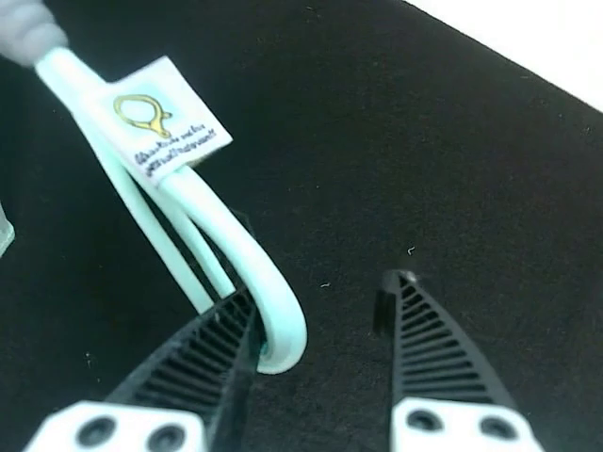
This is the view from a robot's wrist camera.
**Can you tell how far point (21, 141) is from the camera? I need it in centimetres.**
It's roughly 29.4 cm from the lens.

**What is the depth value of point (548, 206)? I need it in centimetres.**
Depth: 31.2 cm.

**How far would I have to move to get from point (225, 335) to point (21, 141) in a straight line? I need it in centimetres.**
It comes to 26.6 cm.

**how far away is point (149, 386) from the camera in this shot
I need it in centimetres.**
Estimated at 9.0 cm.

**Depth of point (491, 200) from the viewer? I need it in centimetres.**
Maybe 31.0 cm.

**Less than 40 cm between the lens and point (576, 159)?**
Yes

